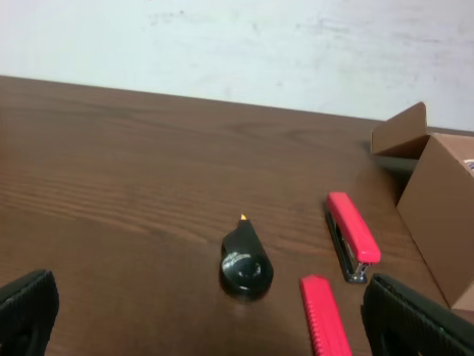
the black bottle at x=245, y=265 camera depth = 27.9 centimetres
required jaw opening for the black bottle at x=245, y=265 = 4.2 centimetres
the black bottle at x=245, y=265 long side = 6.1 centimetres
